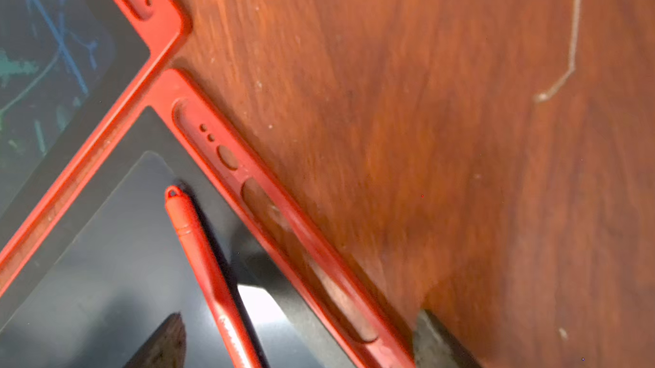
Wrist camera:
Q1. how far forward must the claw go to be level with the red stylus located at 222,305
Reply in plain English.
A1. It's 1.0cm.

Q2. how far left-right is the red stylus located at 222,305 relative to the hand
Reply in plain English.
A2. Looks like 2.7cm left.

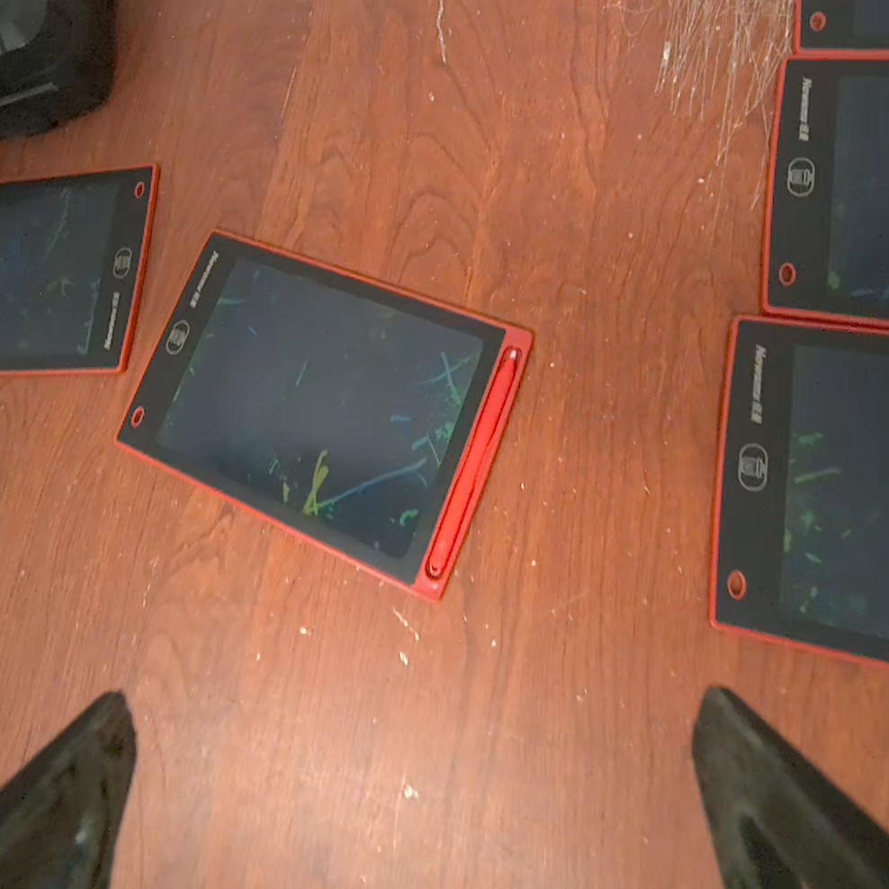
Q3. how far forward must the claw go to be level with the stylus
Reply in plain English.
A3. It's 20.7cm.

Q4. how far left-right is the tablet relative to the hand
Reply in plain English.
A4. Looks like 5.9cm left.

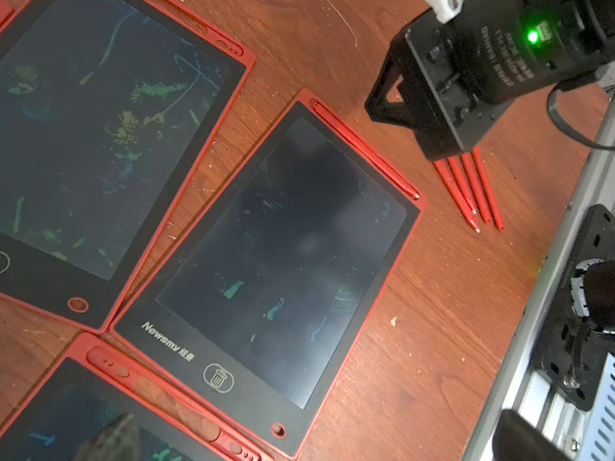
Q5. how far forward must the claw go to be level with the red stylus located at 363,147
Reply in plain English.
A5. It's 24.0cm.

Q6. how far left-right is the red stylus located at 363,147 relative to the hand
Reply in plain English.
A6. Looks like 3.7cm right.

